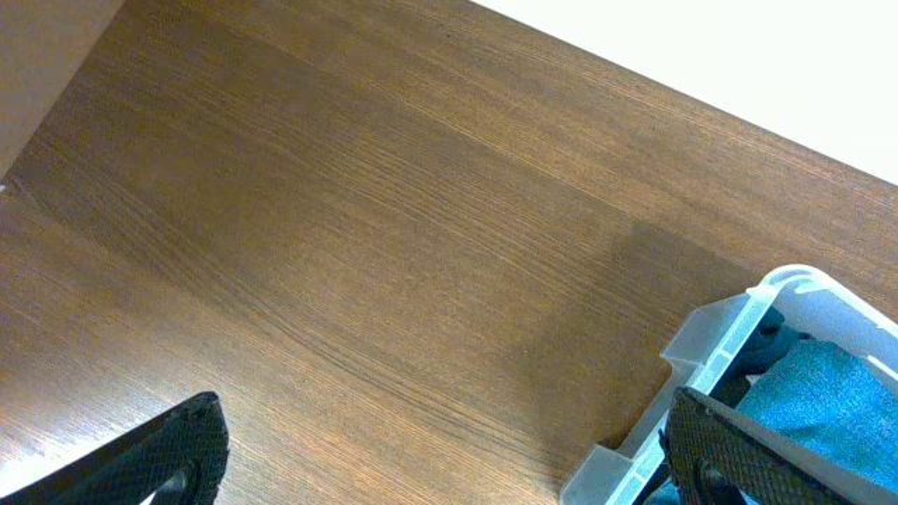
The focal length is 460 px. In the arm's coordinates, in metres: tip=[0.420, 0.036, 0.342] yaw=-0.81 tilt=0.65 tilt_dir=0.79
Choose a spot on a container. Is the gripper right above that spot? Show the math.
Container: at (824, 310)
Spot straight below the gripper: (456, 358)
Offset right in the image: about 0.266 m
Offset up in the image: about 0.040 m
Image right, in the arm's axes = (cos(yaw), sin(yaw)) = (cos(-0.81), sin(-0.81)) = (0.689, -0.724)
Image up, in the arm's axes = (-sin(yaw), cos(yaw)) = (0.724, 0.689)
Move = offset right * image right + offset up * image up = 0.266 * (0.689, -0.724) + 0.040 * (0.724, 0.689) = (0.212, -0.165) m
Target = tip + move = (0.420, 0.036) + (0.212, -0.165) = (0.632, -0.129) m
Length of the move = sqrt(0.212^2 + (-0.165)^2) = 0.269 m
Lined up (within 0.02 m)? 0.269 >= 0.02, so no
